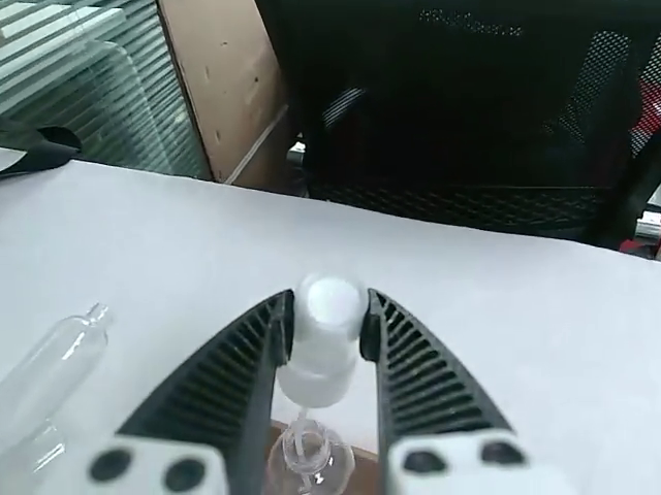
[request] Depth-wise, which is further back, the point at 115,292 or the point at 188,413?
[reply] the point at 115,292
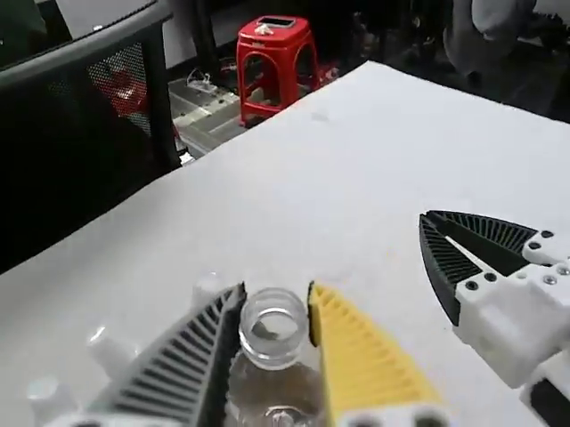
[request] Depth-wise, which is further back, the red stool at pixel 275,45 or the point at 501,384?
[reply] the red stool at pixel 275,45
